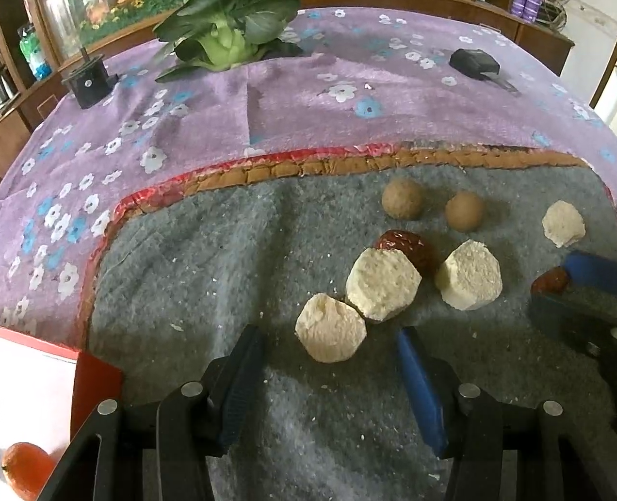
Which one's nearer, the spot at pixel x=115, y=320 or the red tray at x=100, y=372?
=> the red tray at x=100, y=372
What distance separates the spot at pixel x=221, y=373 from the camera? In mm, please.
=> 86 millimetres
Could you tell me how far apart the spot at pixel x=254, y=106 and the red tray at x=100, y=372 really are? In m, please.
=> 0.217 metres
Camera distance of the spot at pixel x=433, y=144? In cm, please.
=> 17.7 centimetres
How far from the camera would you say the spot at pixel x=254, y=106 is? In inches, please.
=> 8.9 inches
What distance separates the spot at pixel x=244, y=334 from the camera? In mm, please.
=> 110 millimetres
